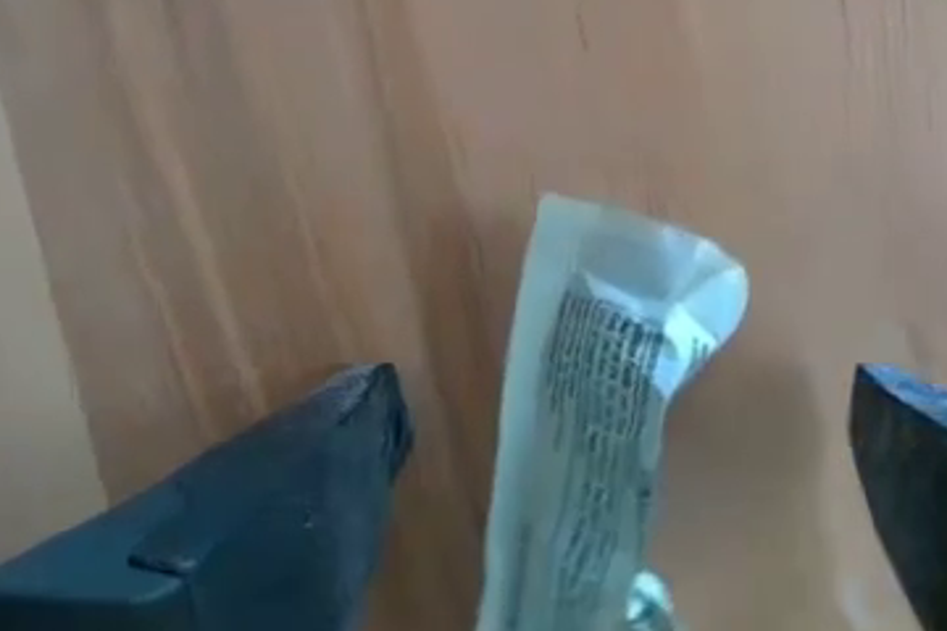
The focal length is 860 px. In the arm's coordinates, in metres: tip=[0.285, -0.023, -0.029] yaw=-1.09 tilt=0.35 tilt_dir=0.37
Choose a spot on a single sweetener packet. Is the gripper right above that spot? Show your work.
Single sweetener packet: at (595, 443)
Going straight down, the gripper lands at: (635, 396)
Error right in the picture ≈ -0.006 m
Error up in the picture ≈ -0.001 m
Picture right, in the arm's axes = (cos(yaw), sin(yaw)) = (cos(-1.09), sin(-1.09)) = (0.462, -0.887)
Picture up, in the arm's axes = (-sin(yaw), cos(yaw)) = (0.887, 0.462)
Move = error right * picture right + error up * picture up = -0.006 * (0.462, -0.887) + (-0.001) * (0.887, 0.462) = (-0.004, 0.005) m
New position = tip + move = (0.285, -0.023) + (-0.004, 0.005) = (0.281, -0.018) m
Distance to move = sqrt((-0.004)^2 + 0.005^2) = 0.006 m
Lined up (within 0.02 m)? 0.006 < 0.02, so yes
